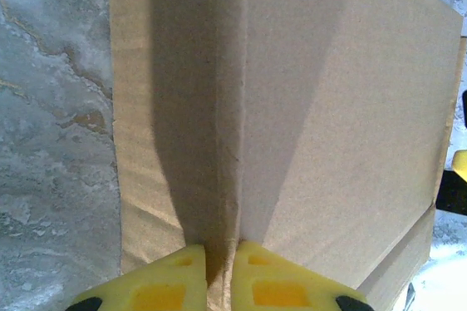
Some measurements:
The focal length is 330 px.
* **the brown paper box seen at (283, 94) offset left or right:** 0.023 m to the right.
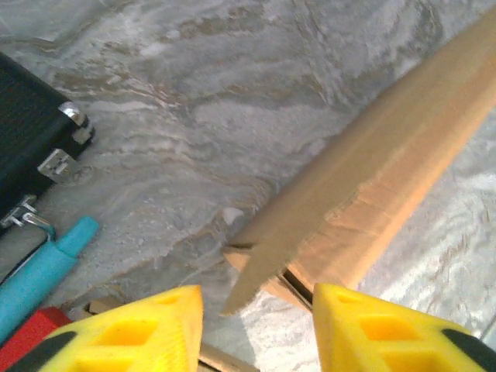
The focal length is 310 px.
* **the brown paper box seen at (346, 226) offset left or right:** 0.052 m to the right.
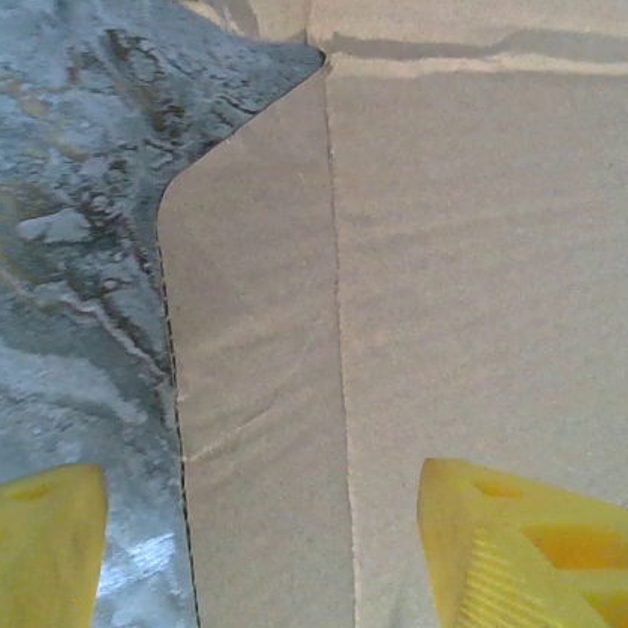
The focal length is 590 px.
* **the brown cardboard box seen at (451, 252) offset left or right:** 0.073 m to the right.
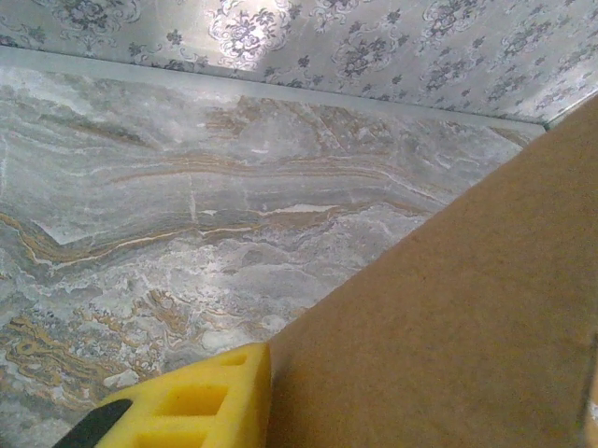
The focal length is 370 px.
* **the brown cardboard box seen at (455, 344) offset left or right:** 0.020 m to the right.
